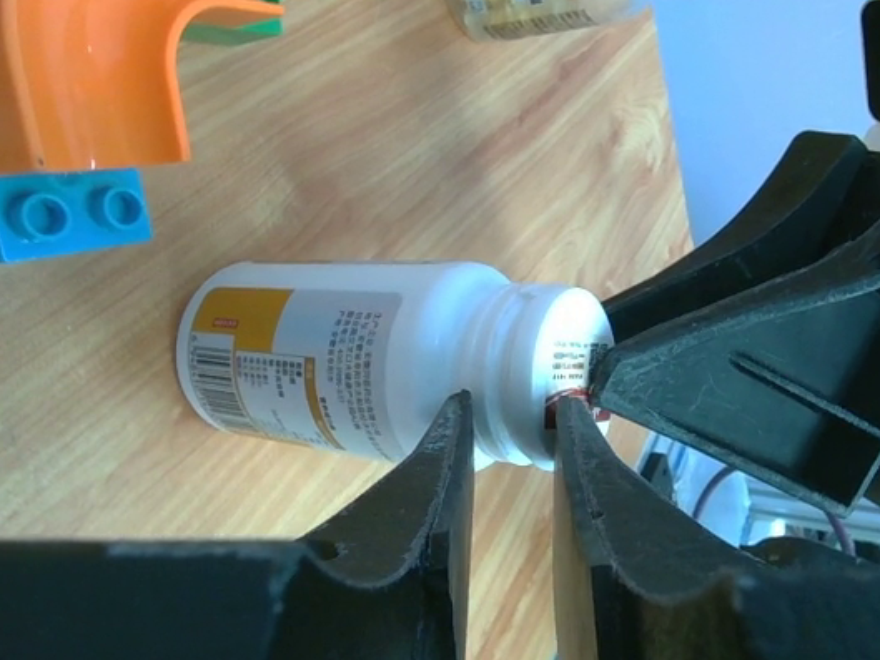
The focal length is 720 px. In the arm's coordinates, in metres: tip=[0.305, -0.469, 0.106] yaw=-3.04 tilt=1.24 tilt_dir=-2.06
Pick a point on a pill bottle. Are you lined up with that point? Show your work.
Pill bottle: at (330, 349)
Going straight down, the gripper lands at: (515, 411)
Gap right in the picture ≈ -0.012 m
Gap up in the picture ≈ 0.012 m
Picture right, in the arm's axes = (cos(yaw), sin(yaw)) = (cos(-3.04), sin(-3.04)) = (-0.995, -0.101)
Picture up, in the arm's axes = (-sin(yaw), cos(yaw)) = (0.101, -0.995)
Move = gap right * picture right + gap up * picture up = -0.012 * (-0.995, -0.101) + 0.012 * (0.101, -0.995) = (0.013, -0.011) m
Target = tip + move = (0.305, -0.469) + (0.013, -0.011) = (0.318, -0.480) m
Distance to move = sqrt(0.013^2 + (-0.011)^2) = 0.017 m
Lined up (within 0.02 m)? 0.017 < 0.02, so yes
